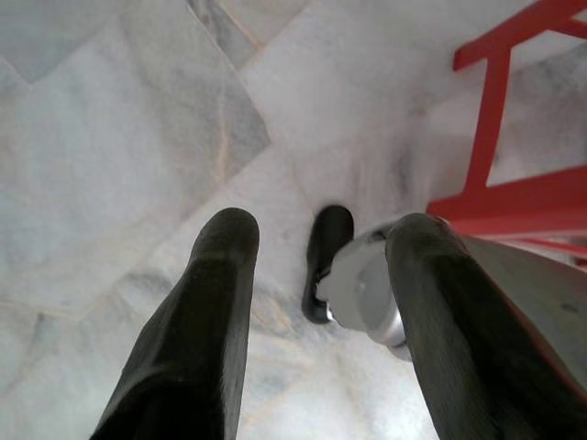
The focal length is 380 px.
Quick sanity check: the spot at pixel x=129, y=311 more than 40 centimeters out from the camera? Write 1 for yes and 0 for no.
1
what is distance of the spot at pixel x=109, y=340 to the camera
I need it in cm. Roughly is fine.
Around 63 centimeters.
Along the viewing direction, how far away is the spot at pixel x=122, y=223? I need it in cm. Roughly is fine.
The camera is 63 centimeters from the spot at pixel x=122, y=223.
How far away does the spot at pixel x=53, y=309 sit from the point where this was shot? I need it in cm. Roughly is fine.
The spot at pixel x=53, y=309 sits about 63 centimeters away.
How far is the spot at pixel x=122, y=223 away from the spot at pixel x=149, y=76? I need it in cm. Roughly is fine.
25 centimeters
